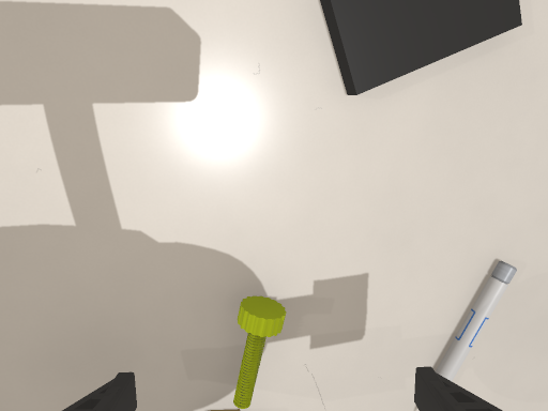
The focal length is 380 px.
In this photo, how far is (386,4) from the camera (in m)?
0.139

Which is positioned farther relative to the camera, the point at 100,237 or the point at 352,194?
the point at 352,194

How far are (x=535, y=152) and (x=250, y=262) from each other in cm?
14.7

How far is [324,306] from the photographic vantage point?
177 mm

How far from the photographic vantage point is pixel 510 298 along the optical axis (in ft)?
0.678

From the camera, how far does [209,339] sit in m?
0.166

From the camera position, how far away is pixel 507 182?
18.5cm

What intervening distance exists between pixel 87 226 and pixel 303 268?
0.089m

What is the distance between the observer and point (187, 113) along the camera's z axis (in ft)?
0.456

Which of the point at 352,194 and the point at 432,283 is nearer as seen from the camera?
the point at 352,194

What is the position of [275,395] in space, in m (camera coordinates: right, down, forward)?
(0.001, 0.091, 0.183)

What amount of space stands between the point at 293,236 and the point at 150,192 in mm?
61

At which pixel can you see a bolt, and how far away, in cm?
[259, 323], 14.9 cm

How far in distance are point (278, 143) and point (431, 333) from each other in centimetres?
13.0

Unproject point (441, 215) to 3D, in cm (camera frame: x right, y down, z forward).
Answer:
(7.9, 0.5, 18.0)

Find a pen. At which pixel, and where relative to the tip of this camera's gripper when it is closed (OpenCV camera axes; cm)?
(476, 320), offset (10.3, -1.1, 4.9)

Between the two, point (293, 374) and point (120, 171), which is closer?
point (120, 171)

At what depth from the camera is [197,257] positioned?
15.4 cm

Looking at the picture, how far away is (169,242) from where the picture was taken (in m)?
0.150
